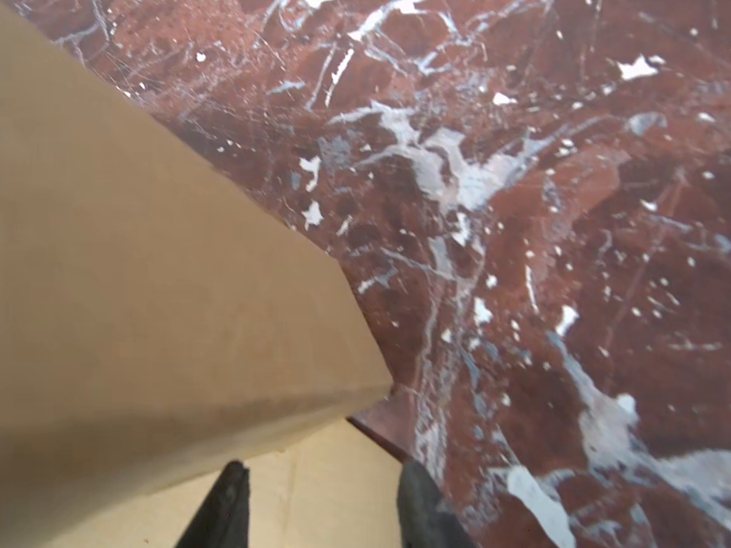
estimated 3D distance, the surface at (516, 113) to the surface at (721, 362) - 4.2 in
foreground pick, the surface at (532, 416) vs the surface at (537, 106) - The surface at (532, 416)
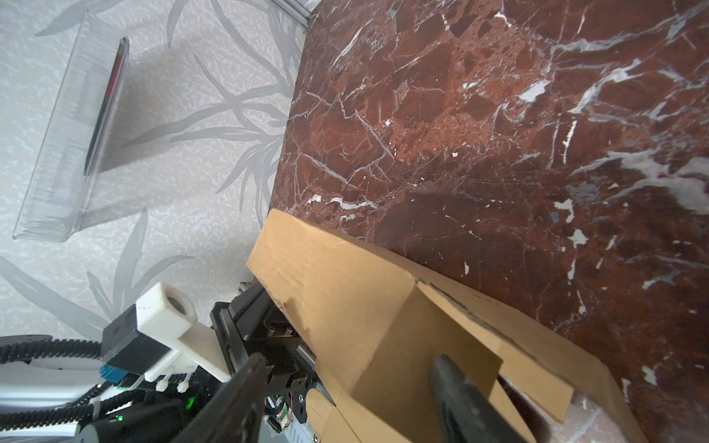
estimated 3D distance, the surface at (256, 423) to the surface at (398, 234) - 9.6 in
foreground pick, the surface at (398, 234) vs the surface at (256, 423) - The surface at (256, 423)
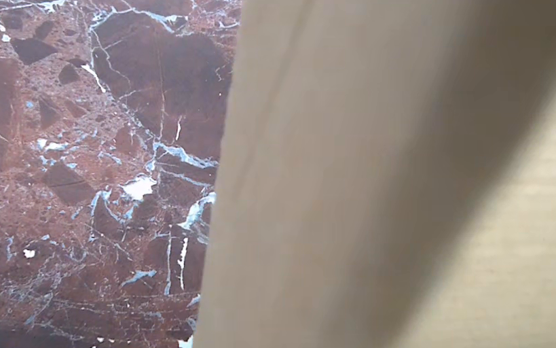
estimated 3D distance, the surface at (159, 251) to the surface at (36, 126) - 4.6 in
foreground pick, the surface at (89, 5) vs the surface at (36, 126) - The surface at (36, 126)
